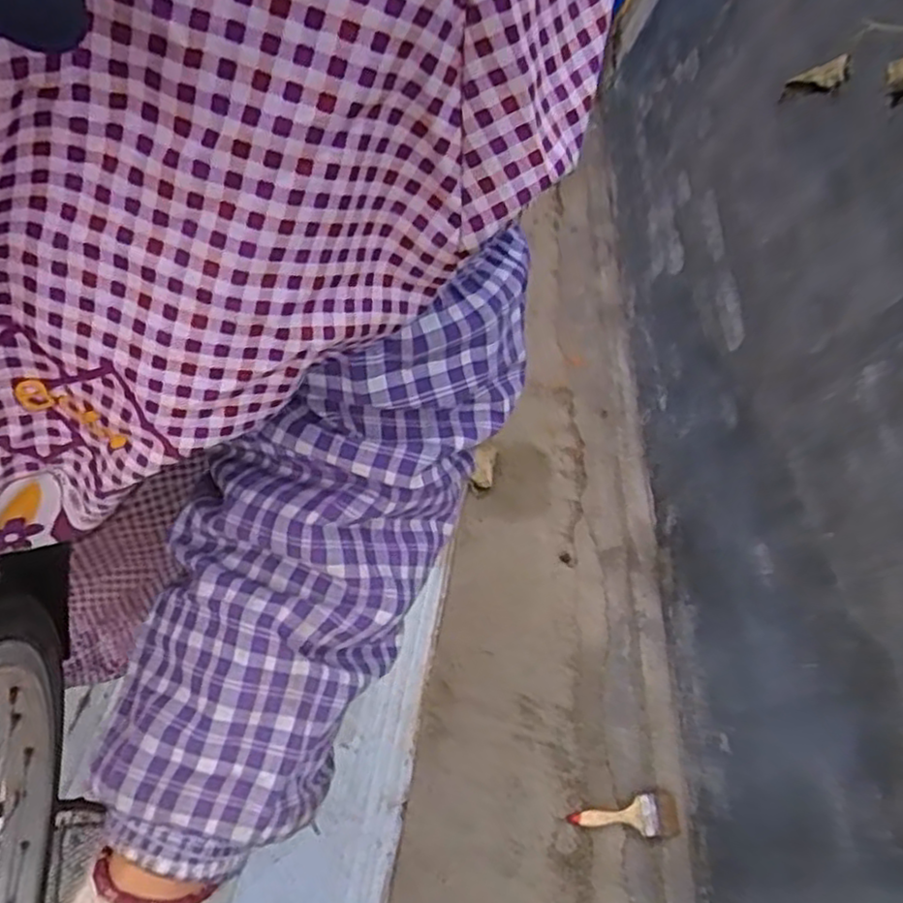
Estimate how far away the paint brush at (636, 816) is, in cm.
123.6
